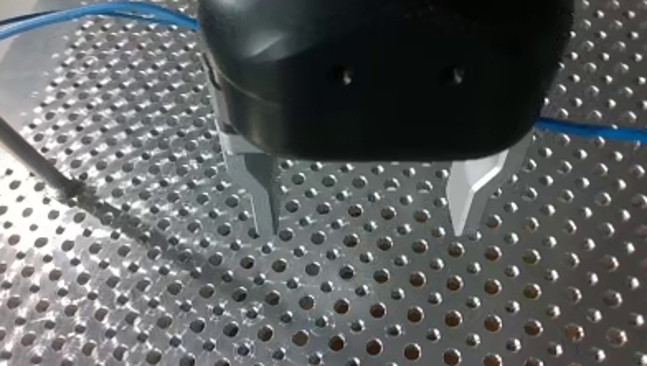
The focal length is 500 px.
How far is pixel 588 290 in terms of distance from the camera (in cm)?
26.2

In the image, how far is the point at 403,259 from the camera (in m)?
0.29

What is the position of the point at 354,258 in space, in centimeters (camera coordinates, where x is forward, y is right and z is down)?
(29.0, 1.8, 4.4)

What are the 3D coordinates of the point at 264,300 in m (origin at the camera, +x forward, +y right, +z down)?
(0.286, -0.034, 0.068)

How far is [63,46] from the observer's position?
1.382 ft

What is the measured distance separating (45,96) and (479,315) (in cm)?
35.3

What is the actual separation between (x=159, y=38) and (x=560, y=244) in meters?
0.33

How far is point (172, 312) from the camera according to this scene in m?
0.29

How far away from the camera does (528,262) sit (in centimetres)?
27.5

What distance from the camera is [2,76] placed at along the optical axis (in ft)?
1.36

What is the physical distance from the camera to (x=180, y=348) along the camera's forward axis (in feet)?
0.92

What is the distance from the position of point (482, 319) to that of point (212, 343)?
5.87 inches

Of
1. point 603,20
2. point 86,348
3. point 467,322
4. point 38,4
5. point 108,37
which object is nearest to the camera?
point 467,322

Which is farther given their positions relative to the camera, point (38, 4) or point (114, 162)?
point (38, 4)

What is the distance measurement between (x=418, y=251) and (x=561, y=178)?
96 mm

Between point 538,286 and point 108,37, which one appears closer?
point 538,286

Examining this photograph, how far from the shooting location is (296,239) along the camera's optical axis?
0.30 meters
